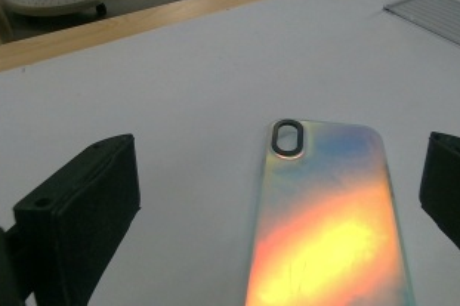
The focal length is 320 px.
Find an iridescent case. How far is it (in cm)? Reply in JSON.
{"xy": [327, 260], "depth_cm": 15.7}
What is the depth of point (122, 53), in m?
0.294
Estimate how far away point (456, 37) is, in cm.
31.7
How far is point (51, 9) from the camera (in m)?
1.499
